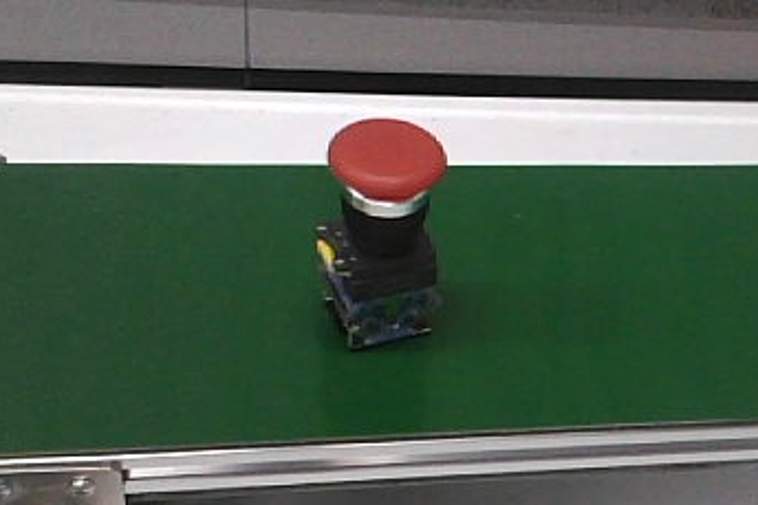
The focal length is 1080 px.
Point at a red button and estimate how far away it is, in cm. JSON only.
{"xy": [388, 162], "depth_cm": 34.3}
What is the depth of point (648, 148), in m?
0.609
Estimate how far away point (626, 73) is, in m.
0.640
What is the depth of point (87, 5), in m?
0.560
